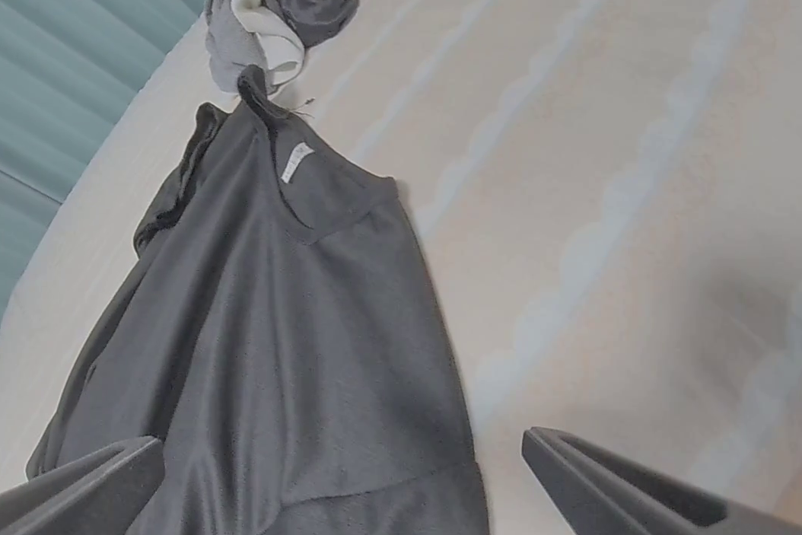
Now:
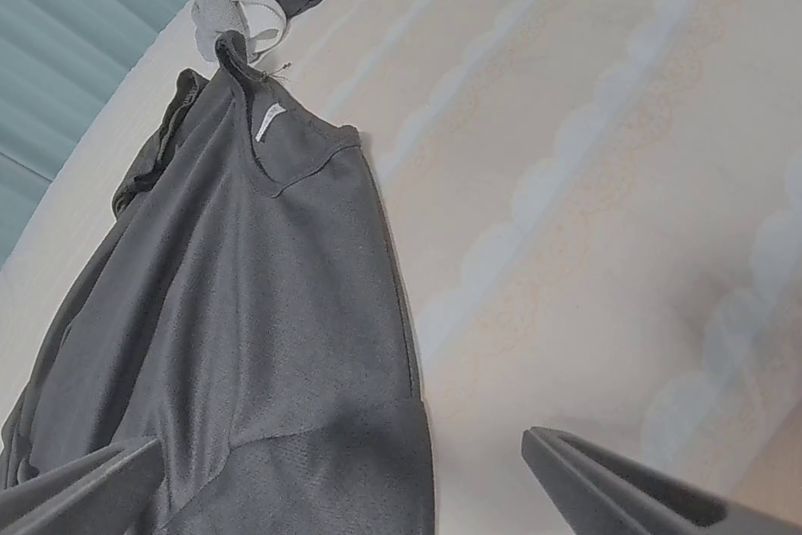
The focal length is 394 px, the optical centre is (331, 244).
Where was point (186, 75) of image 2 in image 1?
[204, 109]
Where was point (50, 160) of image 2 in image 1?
[58, 181]
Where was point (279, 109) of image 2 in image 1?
[306, 150]
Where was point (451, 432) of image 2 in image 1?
[506, 492]
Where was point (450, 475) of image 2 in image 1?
[506, 532]
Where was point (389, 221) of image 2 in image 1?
[434, 279]
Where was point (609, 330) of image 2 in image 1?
[655, 395]
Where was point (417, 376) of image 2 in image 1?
[471, 438]
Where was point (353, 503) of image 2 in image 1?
out of view
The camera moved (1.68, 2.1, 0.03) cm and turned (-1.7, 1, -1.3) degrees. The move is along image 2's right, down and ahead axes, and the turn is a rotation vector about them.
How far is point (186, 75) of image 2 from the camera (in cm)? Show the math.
In image 1: (204, 109)
Lens distortion: too large to triangulate
Depth ~ 35.6 cm
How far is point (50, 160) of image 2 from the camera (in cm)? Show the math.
In image 1: (58, 181)
Lens distortion: too large to triangulate
Depth ~ 146.1 cm
